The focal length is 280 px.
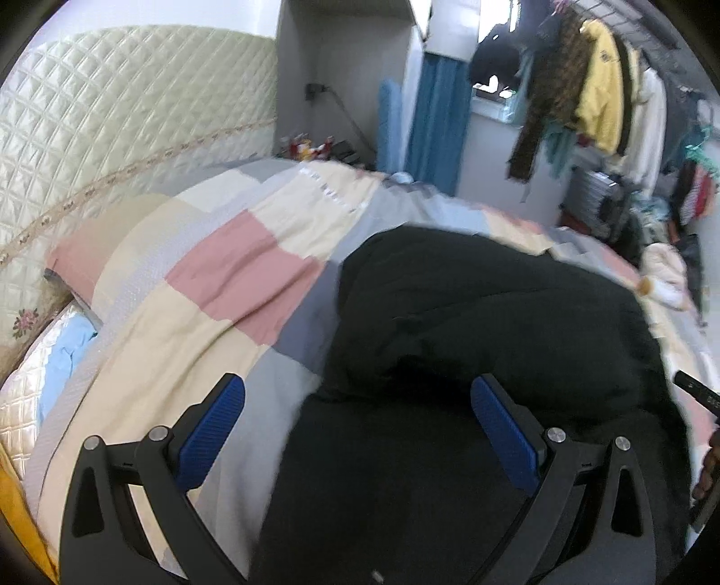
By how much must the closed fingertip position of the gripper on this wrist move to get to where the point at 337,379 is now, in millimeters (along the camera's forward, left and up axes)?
(98, 16, -36)

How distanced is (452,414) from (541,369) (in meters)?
0.088

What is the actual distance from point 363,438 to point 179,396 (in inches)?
6.81

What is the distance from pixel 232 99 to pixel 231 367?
0.728 metres

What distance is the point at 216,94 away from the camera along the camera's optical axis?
50.4cm

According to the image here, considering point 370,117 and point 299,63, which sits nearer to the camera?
point 299,63

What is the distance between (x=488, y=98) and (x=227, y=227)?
202.5 cm

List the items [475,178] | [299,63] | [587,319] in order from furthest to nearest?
[475,178]
[299,63]
[587,319]

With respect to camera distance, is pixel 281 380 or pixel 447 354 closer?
pixel 447 354

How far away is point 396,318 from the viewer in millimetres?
201

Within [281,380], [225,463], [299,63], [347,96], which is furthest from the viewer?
[347,96]

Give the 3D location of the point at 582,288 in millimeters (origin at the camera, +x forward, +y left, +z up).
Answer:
(173, -188, 7)

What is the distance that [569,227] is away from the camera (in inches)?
63.77

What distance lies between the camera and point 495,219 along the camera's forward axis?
0.659 metres

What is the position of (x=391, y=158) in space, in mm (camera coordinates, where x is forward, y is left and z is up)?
(907, -127, 498)

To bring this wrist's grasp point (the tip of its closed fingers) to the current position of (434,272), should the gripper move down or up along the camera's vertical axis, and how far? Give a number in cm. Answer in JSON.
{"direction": "up", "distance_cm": 5.3}

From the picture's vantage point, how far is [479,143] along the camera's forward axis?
1.670 meters

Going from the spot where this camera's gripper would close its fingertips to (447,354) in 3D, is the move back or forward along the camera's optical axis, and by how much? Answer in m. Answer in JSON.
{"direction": "forward", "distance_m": 0.042}

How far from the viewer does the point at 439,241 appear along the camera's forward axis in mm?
227

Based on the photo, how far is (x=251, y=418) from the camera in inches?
8.29

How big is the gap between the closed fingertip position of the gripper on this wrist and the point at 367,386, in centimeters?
8.8

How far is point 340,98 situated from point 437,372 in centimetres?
129.5

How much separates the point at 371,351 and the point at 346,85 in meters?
1.277

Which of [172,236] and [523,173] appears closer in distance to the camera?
[172,236]

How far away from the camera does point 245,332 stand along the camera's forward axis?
290 mm

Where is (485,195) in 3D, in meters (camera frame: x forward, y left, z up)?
(1.910, -1.018, 0.797)

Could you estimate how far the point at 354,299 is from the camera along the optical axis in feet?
0.784
